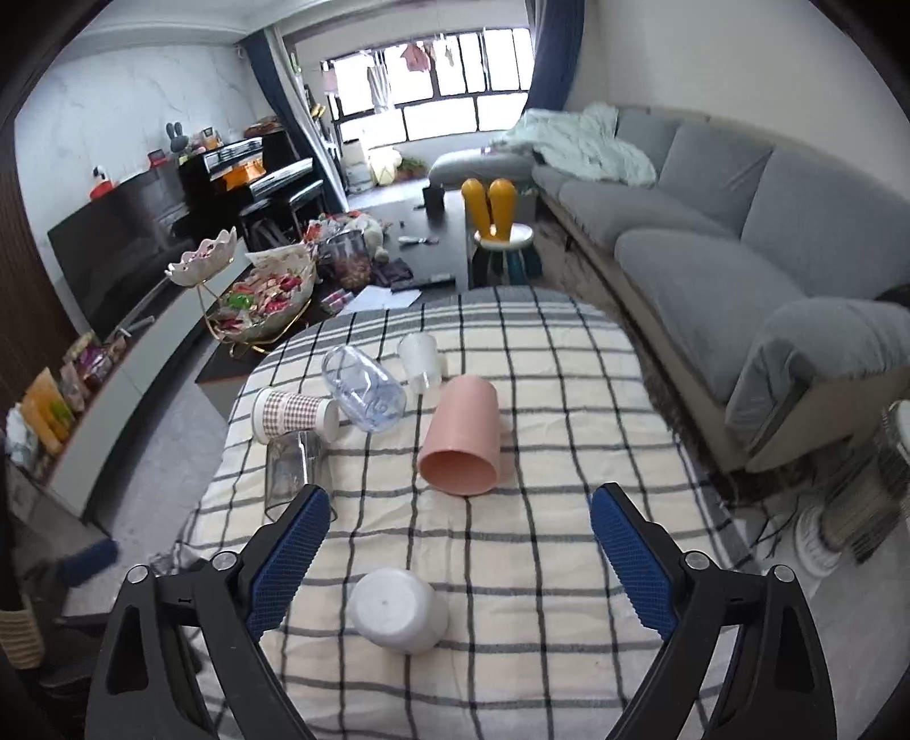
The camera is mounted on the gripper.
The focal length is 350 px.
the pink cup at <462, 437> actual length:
120 mm.
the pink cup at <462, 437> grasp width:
67 mm.
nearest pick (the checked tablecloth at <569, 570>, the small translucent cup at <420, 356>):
The checked tablecloth.
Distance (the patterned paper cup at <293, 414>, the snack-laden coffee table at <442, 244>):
810 mm.
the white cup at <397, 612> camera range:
197 mm.
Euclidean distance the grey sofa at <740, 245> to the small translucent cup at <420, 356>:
1236 mm.
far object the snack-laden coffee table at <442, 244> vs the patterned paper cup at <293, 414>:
The snack-laden coffee table.
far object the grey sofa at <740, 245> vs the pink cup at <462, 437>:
The grey sofa.
